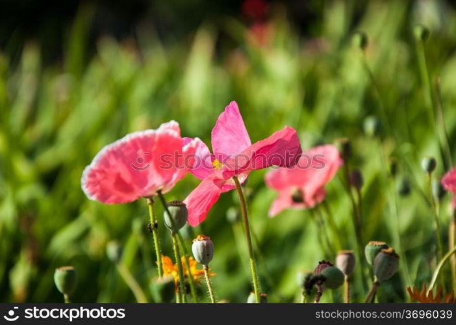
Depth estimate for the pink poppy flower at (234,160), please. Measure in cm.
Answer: 43.1
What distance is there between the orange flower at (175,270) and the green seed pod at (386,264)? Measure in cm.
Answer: 11.1
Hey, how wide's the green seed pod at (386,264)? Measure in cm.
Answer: 1.2
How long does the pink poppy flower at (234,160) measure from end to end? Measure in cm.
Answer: 6.6
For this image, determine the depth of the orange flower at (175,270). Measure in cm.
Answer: 45.4
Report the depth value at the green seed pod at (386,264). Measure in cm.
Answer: 41.9
